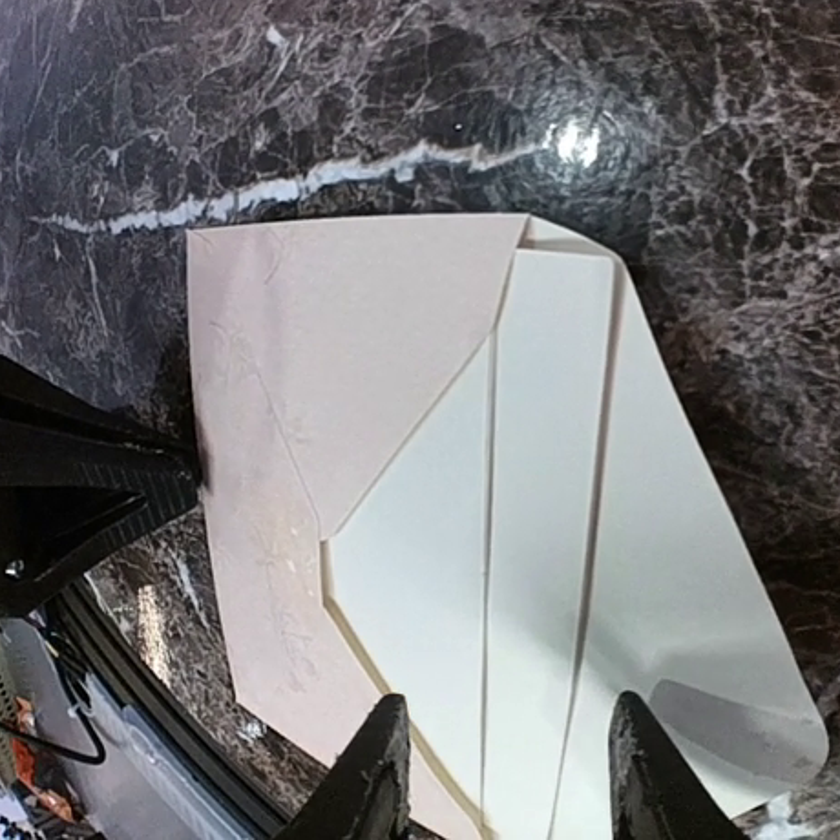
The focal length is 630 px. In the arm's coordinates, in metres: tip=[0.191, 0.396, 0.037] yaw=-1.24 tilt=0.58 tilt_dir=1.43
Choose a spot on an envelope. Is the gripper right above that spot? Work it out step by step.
Envelope: pixel (464, 506)
Going straight down, the gripper lands at: (568, 656)
Gap right in the picture ≈ -0.023 m
Gap up in the picture ≈ 0.027 m
Picture right, in the arm's axes = (cos(yaw), sin(yaw)) = (cos(-1.24), sin(-1.24)) = (0.325, -0.946)
Picture up, in the arm's axes = (-sin(yaw), cos(yaw)) = (0.946, 0.325)
Move = gap right × picture right + gap up × picture up = -0.023 × (0.325, -0.946) + 0.027 × (0.946, 0.325) = (0.018, 0.031) m
New position = tip + move = (0.191, 0.396) + (0.018, 0.031) = (0.209, 0.427) m
Length of the move = √(0.018² + 0.031²) = 0.036 m
Lined up (within 0.02 m)? 0.036 ≥ 0.02, so no
